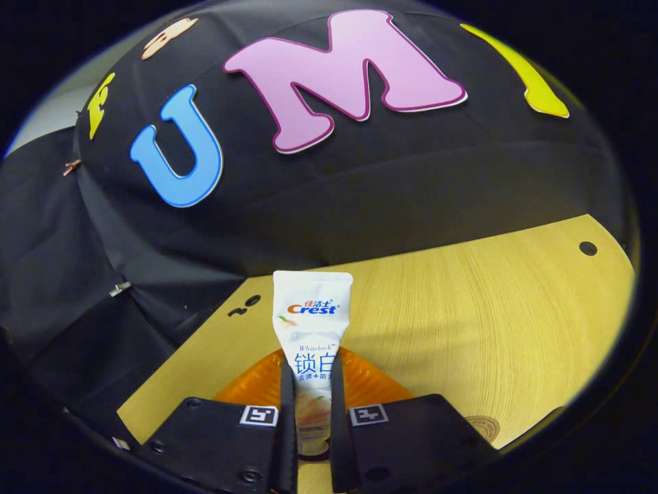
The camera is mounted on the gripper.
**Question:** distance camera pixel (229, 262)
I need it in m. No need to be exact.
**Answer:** 0.62 m

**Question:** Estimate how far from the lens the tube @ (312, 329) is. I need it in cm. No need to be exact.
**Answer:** 12 cm

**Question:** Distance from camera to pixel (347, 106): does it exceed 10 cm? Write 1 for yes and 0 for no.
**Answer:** 1

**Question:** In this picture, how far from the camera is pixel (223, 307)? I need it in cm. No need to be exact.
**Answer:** 61 cm

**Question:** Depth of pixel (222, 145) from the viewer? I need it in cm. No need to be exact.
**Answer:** 37 cm

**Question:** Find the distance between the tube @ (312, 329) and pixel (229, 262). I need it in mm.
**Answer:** 581 mm

